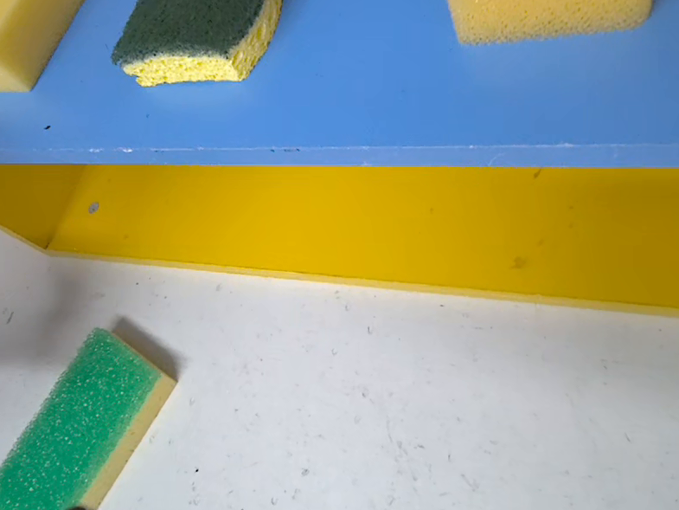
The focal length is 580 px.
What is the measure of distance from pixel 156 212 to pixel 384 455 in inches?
9.57

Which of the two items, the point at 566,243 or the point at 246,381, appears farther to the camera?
the point at 246,381

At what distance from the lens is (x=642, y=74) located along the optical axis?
0.180 metres

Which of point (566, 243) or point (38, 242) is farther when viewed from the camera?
point (38, 242)

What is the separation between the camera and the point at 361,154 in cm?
22.1

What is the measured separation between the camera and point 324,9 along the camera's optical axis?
0.846 feet

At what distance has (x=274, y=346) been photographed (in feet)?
1.223

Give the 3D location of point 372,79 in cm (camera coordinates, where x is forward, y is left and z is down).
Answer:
(22.9, -1.4, -6.6)

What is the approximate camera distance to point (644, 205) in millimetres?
295

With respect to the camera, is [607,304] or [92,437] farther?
[92,437]

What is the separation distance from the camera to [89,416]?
0.387 metres

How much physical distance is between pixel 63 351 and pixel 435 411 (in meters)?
0.280

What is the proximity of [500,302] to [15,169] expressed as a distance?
366 mm

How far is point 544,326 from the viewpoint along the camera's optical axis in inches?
12.05

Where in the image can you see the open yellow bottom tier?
(417, 230)

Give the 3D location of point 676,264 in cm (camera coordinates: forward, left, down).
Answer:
(27.8, -16.8, 0.4)

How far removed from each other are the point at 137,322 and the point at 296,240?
0.132 meters

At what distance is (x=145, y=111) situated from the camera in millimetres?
281
